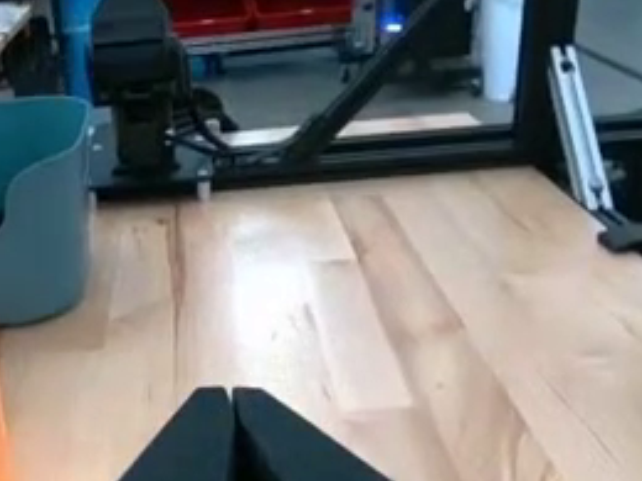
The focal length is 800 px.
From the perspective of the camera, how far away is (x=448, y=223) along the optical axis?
0.699 metres

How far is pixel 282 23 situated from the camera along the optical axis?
4.821 m

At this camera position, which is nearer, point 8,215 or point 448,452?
point 448,452

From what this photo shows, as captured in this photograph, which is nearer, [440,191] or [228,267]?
[228,267]

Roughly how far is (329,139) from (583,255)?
0.872 feet

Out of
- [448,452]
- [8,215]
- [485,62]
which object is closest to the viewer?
[448,452]

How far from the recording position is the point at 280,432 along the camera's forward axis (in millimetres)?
88

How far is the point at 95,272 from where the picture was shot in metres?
0.615

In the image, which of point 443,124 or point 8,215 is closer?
point 8,215

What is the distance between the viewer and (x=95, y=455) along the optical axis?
1.354ft

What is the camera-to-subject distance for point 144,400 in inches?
18.12

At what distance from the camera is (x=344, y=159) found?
80.5 centimetres

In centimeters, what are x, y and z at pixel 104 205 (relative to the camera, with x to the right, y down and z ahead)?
(-20.6, -3.4, 74.4)

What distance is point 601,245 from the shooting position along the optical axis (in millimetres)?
661

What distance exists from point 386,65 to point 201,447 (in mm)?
727

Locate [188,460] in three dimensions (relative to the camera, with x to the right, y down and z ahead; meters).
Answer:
(-0.013, 0.022, 0.079)

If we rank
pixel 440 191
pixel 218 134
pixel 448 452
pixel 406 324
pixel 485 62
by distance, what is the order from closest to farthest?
pixel 448 452, pixel 406 324, pixel 440 191, pixel 218 134, pixel 485 62

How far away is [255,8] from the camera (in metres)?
4.779

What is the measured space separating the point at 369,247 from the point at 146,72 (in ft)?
0.820

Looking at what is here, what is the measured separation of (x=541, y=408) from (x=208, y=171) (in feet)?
1.364

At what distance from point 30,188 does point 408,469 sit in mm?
282

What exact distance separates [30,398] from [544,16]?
1.837 ft

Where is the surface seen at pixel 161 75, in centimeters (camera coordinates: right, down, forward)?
(-14.3, -14.8, 71.0)
